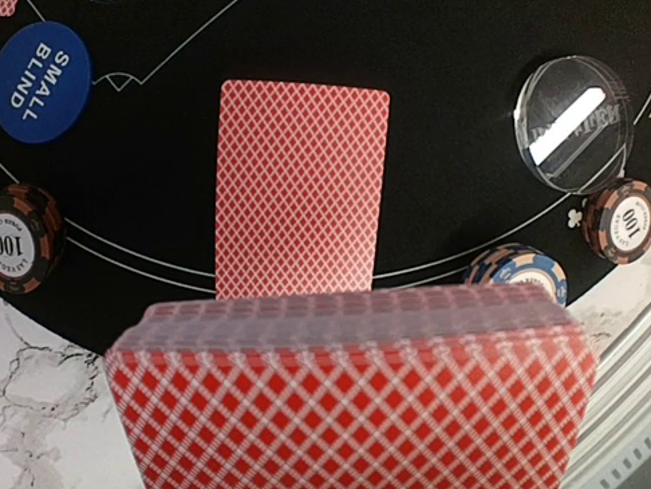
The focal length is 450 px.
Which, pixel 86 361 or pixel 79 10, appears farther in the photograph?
pixel 86 361

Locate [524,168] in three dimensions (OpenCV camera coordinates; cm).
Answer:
(8.4, -3.2, 17.6)

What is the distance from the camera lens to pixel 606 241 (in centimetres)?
17.5

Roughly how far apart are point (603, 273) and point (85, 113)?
244 millimetres

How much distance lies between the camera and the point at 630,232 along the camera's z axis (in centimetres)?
17.4

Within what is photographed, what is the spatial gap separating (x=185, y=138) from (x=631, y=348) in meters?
0.255

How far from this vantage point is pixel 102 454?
0.200 meters

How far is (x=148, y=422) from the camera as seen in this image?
0.053 metres

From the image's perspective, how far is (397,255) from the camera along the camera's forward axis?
0.182 meters

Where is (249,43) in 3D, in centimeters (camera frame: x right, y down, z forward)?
(-2.9, -7.4, 15.5)

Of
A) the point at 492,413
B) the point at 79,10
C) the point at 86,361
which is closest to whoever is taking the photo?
the point at 492,413

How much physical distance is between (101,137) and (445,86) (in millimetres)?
136

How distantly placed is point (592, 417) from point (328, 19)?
0.842 ft

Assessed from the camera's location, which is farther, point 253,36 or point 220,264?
point 220,264

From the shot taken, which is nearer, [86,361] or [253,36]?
[253,36]

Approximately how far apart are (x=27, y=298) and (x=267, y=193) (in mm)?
120

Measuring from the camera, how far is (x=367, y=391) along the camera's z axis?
50mm

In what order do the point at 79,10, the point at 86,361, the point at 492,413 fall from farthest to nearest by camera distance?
1. the point at 86,361
2. the point at 79,10
3. the point at 492,413

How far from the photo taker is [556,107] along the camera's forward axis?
16.4cm

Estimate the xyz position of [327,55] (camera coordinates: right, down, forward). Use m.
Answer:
(0.000, -0.070, 0.158)

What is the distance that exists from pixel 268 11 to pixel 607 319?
0.219 metres

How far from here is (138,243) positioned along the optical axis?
0.171 m

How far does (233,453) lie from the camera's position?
5.4cm
